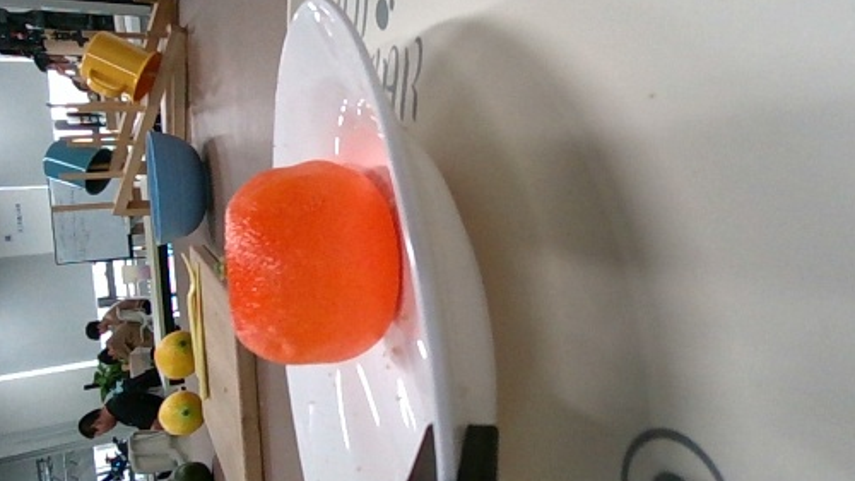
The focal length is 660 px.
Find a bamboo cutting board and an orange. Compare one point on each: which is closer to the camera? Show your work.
Bamboo cutting board: at (231, 409), depth: about 63.8 cm
Orange: at (310, 226), depth: about 20.2 cm
Depths: 20.2 < 63.8
Answer: orange
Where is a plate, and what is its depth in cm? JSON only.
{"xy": [363, 409], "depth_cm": 26.5}
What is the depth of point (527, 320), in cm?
18.3
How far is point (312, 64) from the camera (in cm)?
23.4
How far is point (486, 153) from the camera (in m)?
0.196
